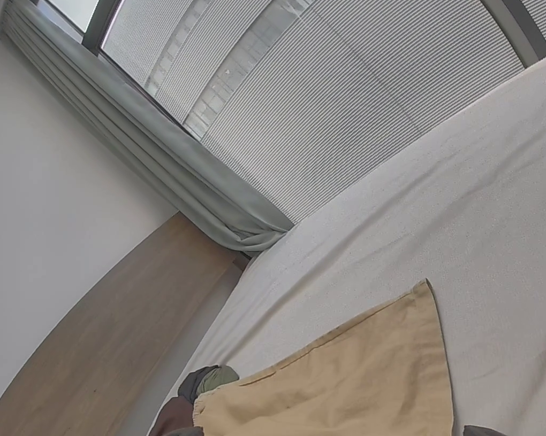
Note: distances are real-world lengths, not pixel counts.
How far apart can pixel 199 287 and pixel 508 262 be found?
1.244m

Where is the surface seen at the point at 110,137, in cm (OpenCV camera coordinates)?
(-85.1, -45.0, 141.7)

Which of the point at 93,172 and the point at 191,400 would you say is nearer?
the point at 191,400

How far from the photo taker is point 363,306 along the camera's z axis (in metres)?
0.369

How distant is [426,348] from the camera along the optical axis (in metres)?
0.218

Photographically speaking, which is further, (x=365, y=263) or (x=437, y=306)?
(x=365, y=263)

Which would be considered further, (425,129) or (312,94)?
(312,94)

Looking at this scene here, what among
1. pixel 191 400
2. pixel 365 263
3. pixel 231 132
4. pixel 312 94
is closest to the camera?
pixel 365 263

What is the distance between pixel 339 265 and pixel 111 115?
4.592 ft

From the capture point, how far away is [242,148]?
139.3cm

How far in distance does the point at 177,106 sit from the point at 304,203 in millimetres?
809

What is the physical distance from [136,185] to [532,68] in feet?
5.802

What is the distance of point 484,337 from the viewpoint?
175 mm

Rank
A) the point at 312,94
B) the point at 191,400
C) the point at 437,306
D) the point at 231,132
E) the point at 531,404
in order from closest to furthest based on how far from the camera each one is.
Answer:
the point at 531,404 → the point at 437,306 → the point at 191,400 → the point at 312,94 → the point at 231,132

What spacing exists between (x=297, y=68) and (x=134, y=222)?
1009 millimetres

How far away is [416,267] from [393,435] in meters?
0.233

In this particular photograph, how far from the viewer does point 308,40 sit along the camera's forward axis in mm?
1084

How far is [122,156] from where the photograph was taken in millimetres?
1450

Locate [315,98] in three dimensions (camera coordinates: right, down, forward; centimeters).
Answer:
(16.1, -51.3, 117.4)

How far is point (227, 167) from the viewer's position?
1.393 m

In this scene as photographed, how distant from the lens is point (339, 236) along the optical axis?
705mm

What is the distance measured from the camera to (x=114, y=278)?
1.084 metres

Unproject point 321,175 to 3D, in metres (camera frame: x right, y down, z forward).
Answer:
(0.219, -0.202, 1.307)
